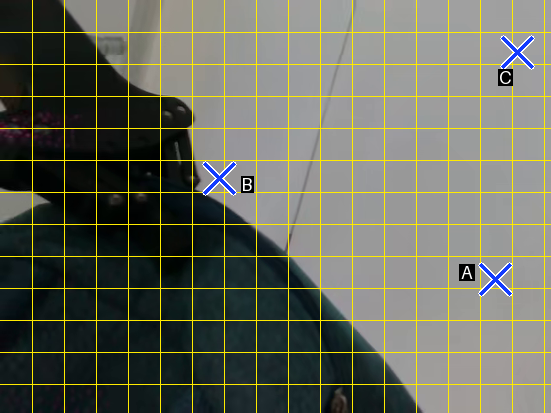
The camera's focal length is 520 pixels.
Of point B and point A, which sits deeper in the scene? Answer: point B
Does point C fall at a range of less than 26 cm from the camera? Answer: no
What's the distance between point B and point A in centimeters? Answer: about 43.0 cm
